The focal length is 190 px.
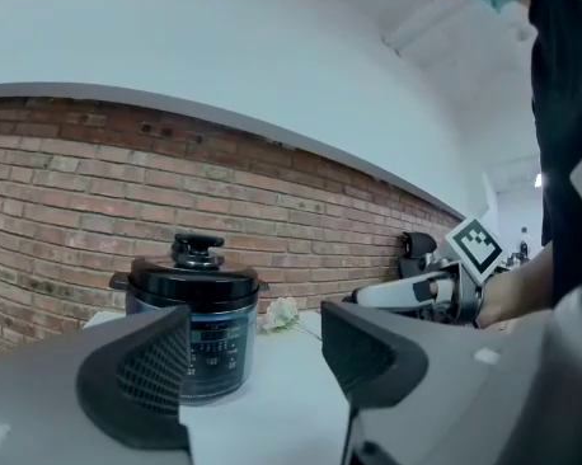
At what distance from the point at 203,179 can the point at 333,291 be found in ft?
2.424

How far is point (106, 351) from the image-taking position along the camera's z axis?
0.111 feet

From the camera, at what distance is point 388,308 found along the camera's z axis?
7.25 inches

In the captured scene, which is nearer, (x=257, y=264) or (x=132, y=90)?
(x=132, y=90)

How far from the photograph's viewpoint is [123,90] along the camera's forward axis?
0.335m

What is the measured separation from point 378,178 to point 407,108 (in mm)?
659

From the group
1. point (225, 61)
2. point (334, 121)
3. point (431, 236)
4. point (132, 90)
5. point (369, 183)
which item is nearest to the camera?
point (132, 90)

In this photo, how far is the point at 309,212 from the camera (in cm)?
82.5

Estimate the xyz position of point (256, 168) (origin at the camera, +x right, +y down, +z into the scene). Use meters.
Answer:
(-0.130, -0.246, 0.697)

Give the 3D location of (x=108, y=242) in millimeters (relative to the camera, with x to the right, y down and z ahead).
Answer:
(-551, 45, 431)

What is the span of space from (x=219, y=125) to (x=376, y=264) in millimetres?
1057

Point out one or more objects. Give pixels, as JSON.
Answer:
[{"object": "cooker", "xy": [195, 320]}]

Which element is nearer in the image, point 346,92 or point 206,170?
point 206,170

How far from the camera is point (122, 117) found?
427 millimetres

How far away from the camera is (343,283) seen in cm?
93.2

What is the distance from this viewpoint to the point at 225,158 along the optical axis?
632mm

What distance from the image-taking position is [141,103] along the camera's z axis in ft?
1.343

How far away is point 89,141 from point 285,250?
2.695 feet
